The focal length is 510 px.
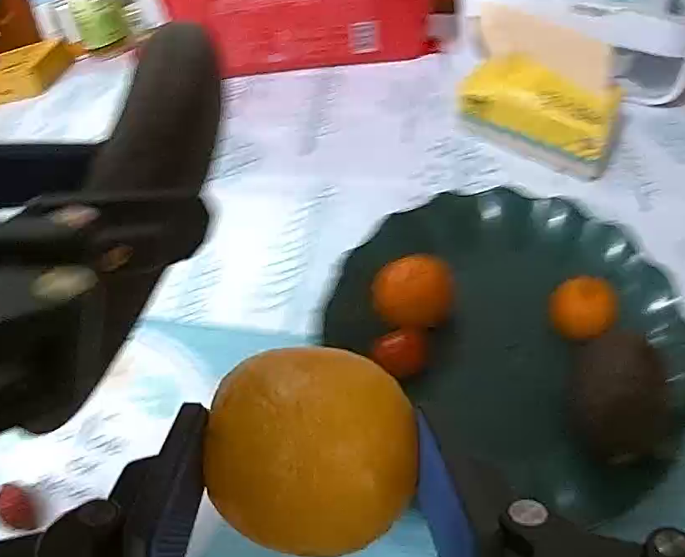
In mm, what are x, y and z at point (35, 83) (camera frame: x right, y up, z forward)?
(-430, 279, 586)

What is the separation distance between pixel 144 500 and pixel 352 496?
0.142 ft

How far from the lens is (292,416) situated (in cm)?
10.4

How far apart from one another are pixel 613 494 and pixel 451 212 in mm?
212

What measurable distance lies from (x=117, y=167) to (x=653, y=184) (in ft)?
1.388

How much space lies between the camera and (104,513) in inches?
2.78

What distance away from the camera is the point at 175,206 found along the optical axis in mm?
107

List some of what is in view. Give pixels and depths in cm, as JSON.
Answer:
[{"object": "dark green scalloped plate", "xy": [474, 226], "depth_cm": 34.6}, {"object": "small tomato", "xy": [399, 352], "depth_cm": 28.2}, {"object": "avocado", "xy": [625, 404], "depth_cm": 22.0}]

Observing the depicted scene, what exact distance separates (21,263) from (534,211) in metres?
0.336

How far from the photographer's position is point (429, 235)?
1.126ft

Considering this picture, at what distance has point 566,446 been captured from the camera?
252 millimetres

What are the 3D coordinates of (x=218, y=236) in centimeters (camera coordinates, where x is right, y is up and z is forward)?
(-9.5, 3.2, 38.4)

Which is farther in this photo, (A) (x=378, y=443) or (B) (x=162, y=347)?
(B) (x=162, y=347)

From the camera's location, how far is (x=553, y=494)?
231 mm

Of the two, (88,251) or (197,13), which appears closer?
(88,251)

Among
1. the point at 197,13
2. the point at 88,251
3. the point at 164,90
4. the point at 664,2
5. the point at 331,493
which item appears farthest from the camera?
the point at 197,13

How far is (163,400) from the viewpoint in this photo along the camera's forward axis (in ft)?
0.988

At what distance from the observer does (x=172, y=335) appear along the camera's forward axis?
33.2 cm
